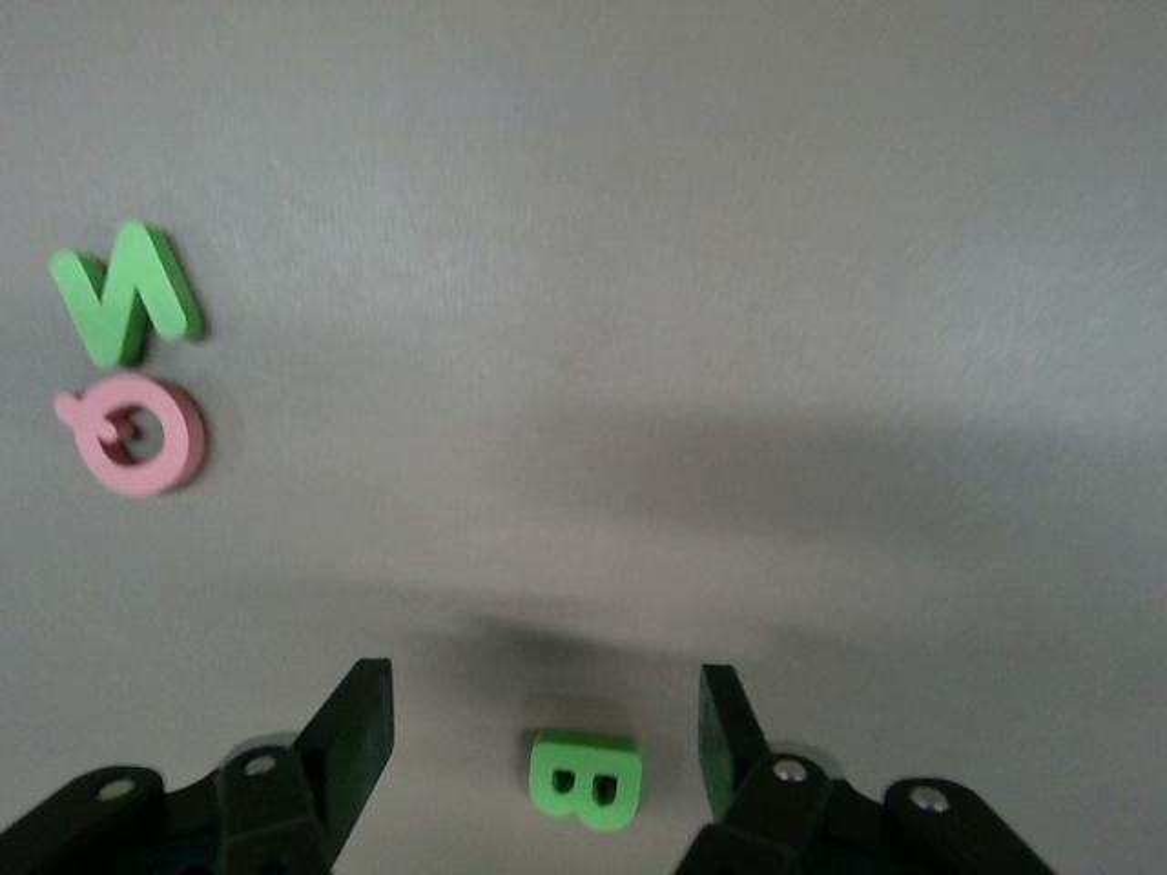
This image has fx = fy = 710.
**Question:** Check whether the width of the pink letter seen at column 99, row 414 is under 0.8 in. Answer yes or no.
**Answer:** No

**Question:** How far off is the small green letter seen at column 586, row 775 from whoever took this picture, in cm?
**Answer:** 19.6 cm

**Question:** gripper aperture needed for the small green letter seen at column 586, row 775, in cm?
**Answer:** 3.1 cm

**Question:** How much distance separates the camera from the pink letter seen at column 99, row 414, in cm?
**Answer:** 19.0 cm

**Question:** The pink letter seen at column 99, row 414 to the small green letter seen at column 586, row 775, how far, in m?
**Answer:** 0.166 m

